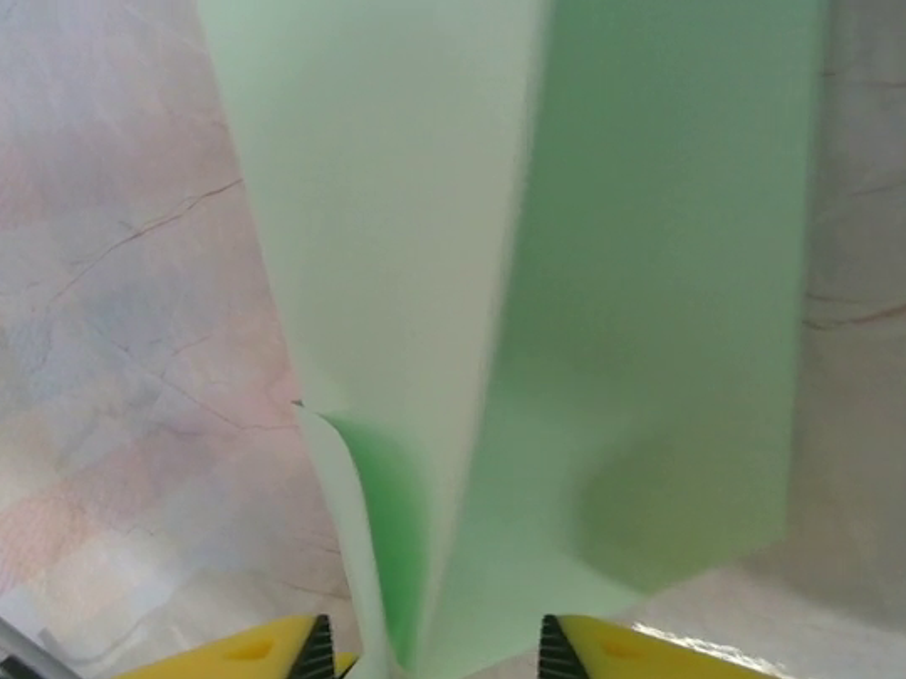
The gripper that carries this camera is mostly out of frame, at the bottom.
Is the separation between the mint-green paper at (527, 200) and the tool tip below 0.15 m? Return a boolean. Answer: true
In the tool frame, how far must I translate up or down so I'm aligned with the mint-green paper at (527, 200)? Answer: up 0.057 m
